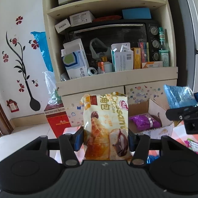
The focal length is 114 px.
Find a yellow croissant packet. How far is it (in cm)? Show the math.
Pixel: (105, 126)
Opposite edges: (83, 128), (128, 125)
Apparent size = √((128 - 83)² + (128 - 125)²) = 45 px
Actual size ≈ 5.0 cm
Distance = focal length · actual size / apparent size = 114 · 5.0 / 45 = 12.7 cm
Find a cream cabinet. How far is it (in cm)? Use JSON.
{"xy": [116, 79], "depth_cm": 43.0}
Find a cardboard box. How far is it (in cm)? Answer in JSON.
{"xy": [153, 106], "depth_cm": 44.6}
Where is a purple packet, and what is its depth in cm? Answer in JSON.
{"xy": [144, 122], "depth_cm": 37.5}
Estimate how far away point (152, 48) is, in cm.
46.1
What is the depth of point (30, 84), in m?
0.866
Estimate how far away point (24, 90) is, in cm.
88.2
